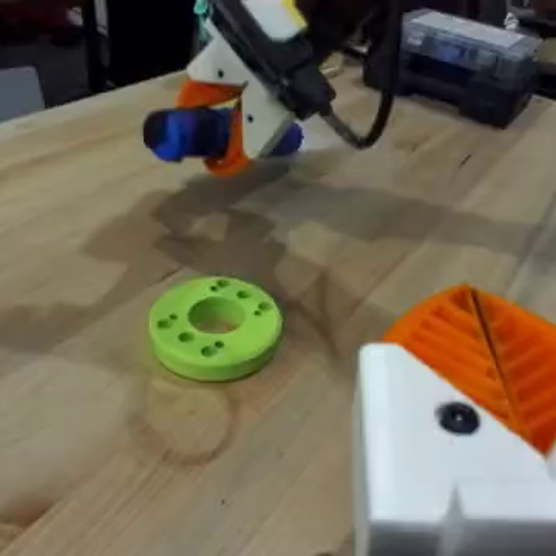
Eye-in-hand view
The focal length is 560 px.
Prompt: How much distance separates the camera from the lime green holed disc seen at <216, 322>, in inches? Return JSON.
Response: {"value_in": 15.7}

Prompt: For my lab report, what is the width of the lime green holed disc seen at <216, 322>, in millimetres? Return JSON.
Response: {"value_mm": 86}

